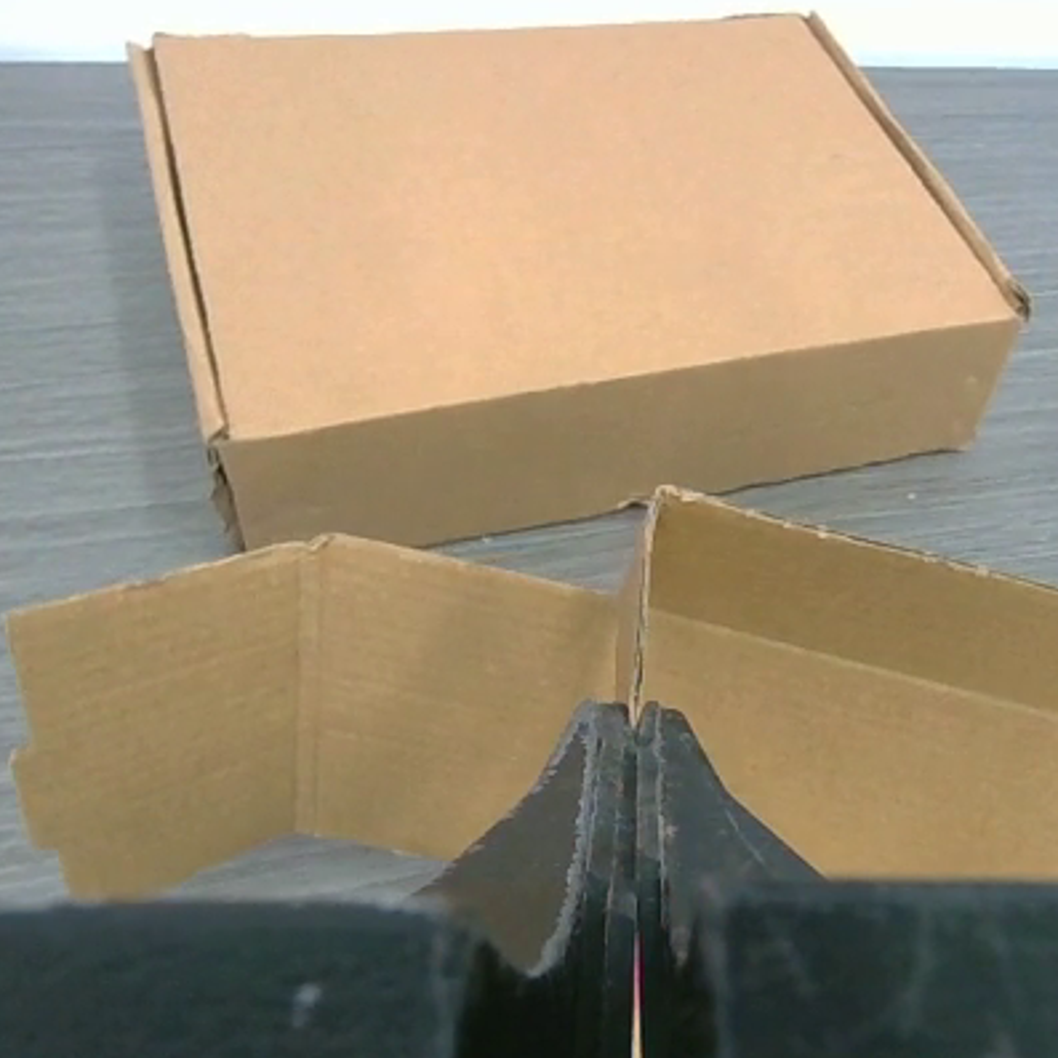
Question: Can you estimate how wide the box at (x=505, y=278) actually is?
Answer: 26.2cm

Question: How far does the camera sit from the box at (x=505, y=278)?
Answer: 31.6cm

